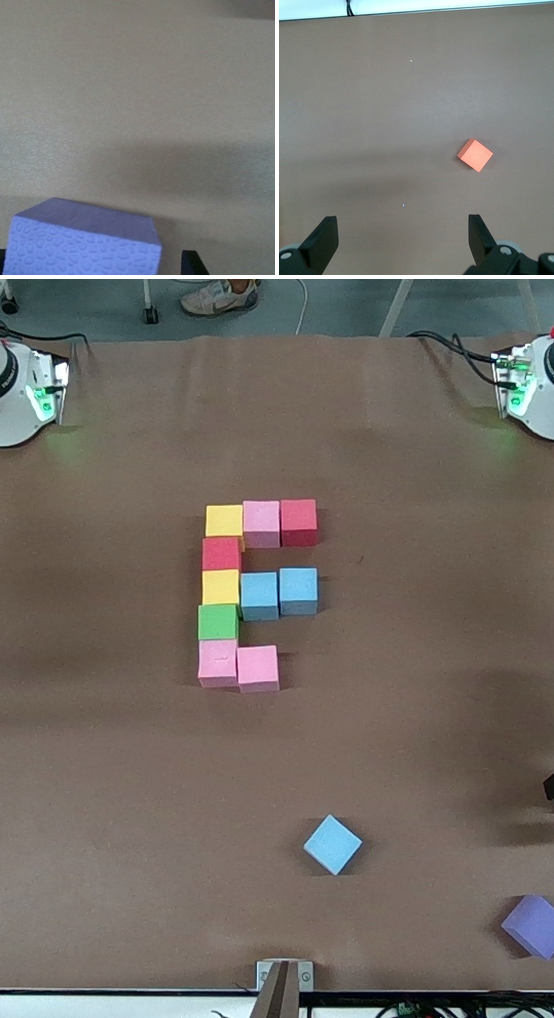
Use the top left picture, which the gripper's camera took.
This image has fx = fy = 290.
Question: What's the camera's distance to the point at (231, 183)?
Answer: The depth is 17.2 cm.

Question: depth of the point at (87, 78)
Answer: 17.5 cm from the camera.

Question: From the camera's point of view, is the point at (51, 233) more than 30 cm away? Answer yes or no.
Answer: no

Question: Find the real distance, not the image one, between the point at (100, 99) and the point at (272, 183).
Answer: roughly 11.1 cm

